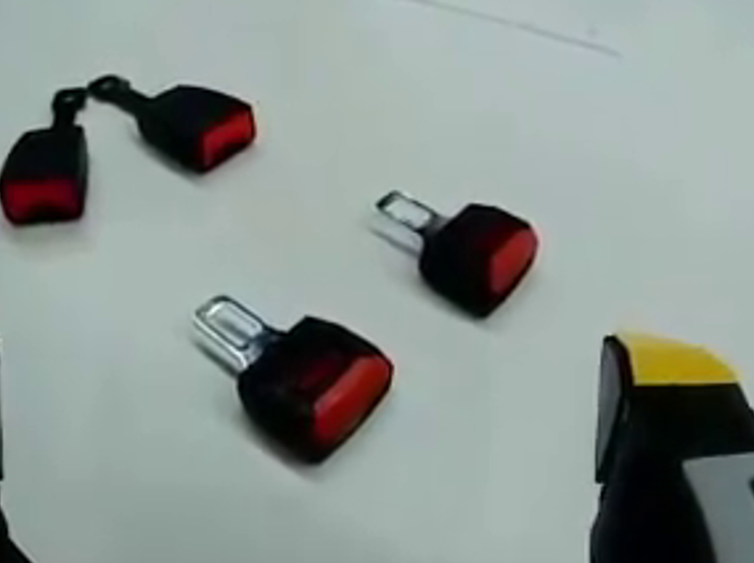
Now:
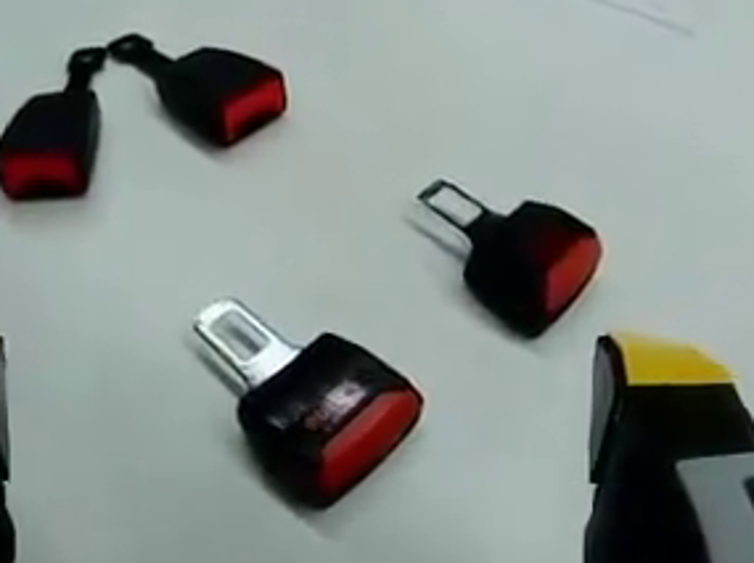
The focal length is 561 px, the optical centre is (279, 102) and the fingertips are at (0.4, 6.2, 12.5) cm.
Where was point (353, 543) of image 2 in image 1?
[344, 491]
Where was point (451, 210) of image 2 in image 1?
[404, 215]
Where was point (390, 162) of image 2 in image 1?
[349, 180]
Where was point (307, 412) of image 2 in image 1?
[298, 381]
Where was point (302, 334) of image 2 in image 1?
[286, 320]
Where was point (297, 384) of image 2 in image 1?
[288, 359]
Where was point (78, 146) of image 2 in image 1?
[72, 175]
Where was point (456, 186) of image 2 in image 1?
[408, 196]
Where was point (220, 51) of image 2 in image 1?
[194, 88]
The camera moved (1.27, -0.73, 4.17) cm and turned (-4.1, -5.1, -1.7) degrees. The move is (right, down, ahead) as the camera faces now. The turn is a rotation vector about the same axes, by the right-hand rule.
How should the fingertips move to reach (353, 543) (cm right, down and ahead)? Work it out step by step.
Match in image 1: (344, 491)
Lens distortion: too large to triangulate
Depth by eye ~ 13.8 cm
Right of the camera ~ 2.4 cm
Down from the camera ~ 14.2 cm
Offset = (right, down, depth) - fingertips = (2.4, 14.2, 13.8) - (0.4, 6.2, 12.5) = (2.0, 8.0, 1.3) cm
Is that point where the fingertips would close? no
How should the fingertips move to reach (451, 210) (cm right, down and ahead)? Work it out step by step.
Match in image 1: (404, 215)
Lens distortion: small
Corrected for the turn = (404, 215) rotated by (4.1, 5.1, 1.7) degrees = (453, 180)
Shift in y = 180 - 210 = -30 px
Pixels from centre = 180 - 102 = 78 px
Depth = (focal length * move down - pixels from centre * move ahead) / shift = (561 * (-0.73) - 78 * 4.17) / (-30) = (-409.53 - 325.26) / (-30) = -734.79 / (-30) = 24.5 cm
Right of the camera ~ 7.9 cm
Down from the camera ~ 4.9 cm
Offset = (right, down, depth) - fingertips = (7.9, 4.9, 24.5) - (0.4, 6.2, 12.5) = (7.5, -1.3, 12.0) cm
Is that point where the fingertips would close? no
